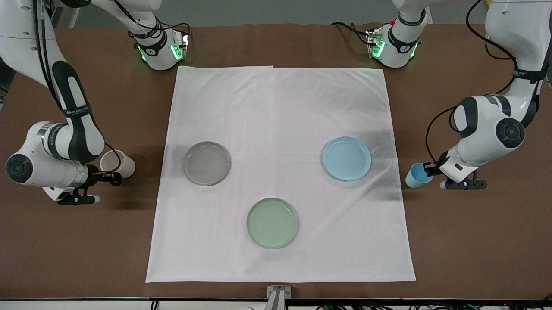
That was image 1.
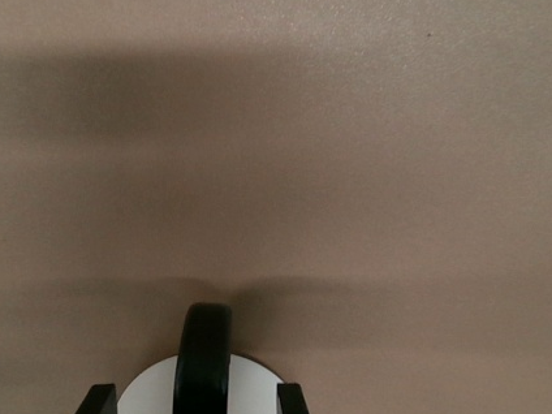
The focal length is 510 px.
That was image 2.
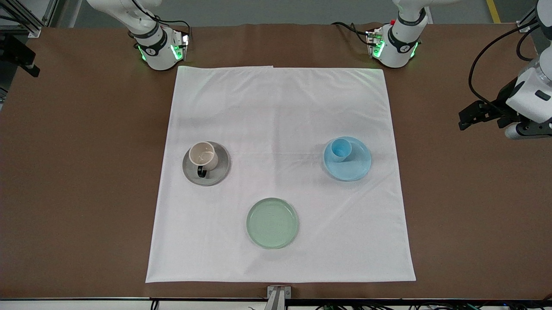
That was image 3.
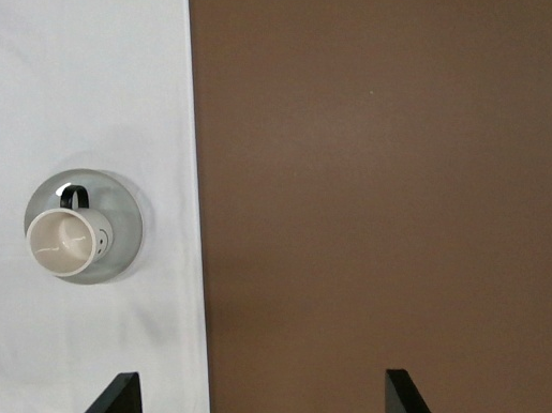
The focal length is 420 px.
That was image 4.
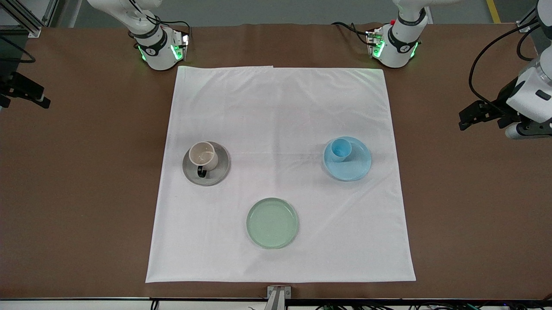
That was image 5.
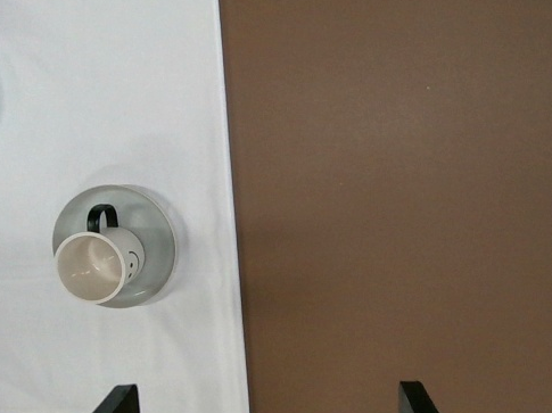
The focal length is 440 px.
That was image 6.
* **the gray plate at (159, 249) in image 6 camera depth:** 26 inches
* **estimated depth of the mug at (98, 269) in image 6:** 26 inches
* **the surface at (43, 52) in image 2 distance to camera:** 7 inches
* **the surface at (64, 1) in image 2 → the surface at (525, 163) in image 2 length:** 7 inches
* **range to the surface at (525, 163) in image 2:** 8 inches
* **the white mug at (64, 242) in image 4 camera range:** 26 inches
